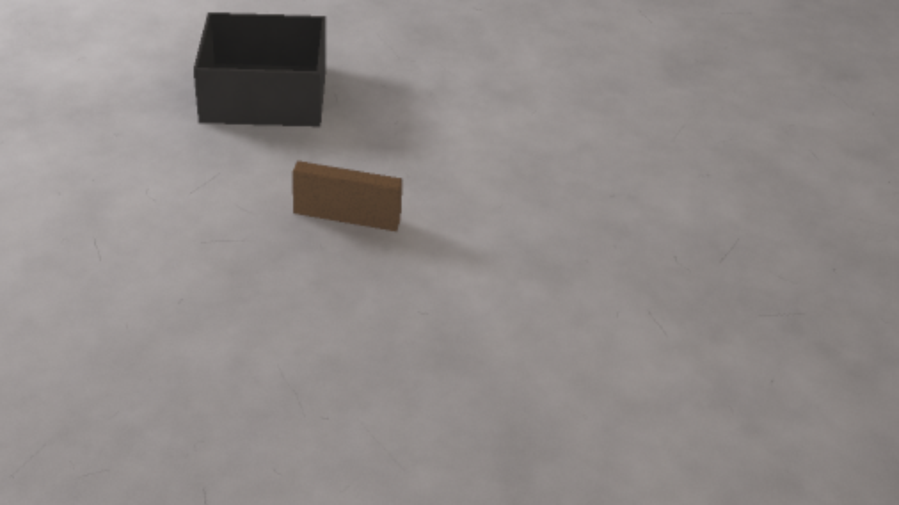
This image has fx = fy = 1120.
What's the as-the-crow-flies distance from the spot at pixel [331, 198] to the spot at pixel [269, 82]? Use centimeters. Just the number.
10.5

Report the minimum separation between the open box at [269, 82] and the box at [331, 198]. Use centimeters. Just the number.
7.7

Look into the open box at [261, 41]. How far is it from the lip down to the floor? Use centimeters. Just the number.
4.2

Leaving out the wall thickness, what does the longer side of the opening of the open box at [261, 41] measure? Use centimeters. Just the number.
7.7

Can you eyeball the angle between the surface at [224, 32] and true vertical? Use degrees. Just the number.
0

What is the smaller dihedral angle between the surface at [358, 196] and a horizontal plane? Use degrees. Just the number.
90

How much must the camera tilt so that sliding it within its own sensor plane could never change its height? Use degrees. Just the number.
46

